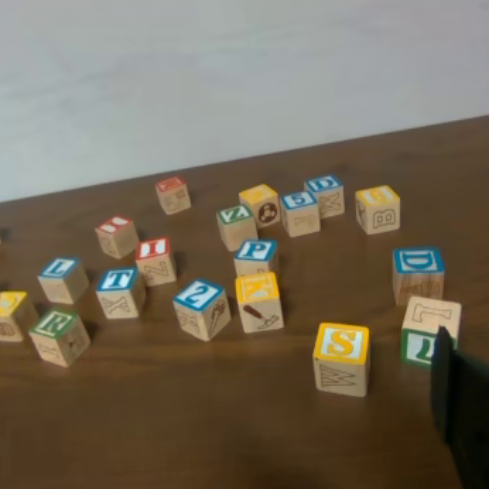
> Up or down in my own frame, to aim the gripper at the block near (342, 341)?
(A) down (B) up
A
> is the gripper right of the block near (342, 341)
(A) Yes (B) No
B
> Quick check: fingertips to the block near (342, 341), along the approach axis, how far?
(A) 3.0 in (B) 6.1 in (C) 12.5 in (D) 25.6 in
B
